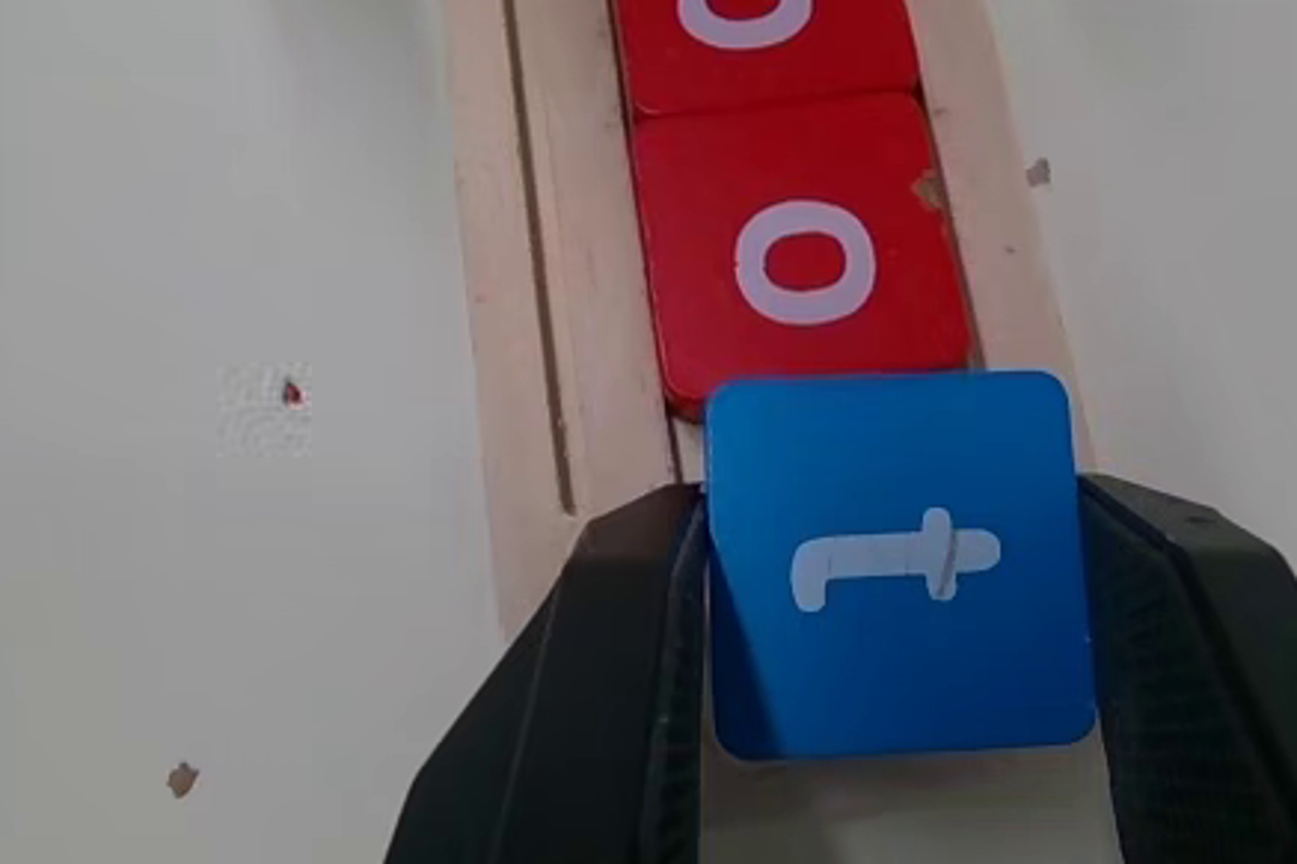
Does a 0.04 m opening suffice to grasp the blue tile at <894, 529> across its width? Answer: yes
